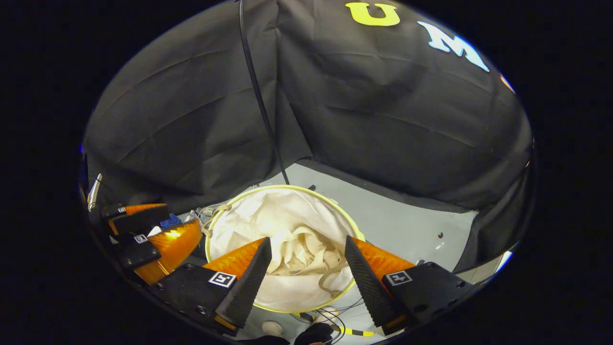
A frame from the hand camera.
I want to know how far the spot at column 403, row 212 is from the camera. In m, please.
Roughly 0.672 m.
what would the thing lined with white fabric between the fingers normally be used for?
holding laundry or other items
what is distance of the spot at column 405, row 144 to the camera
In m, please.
Roughly 0.619 m.
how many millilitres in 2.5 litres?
2500 ml
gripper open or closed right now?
open
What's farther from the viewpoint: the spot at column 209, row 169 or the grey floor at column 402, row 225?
The spot at column 209, row 169.
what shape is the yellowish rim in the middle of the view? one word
round
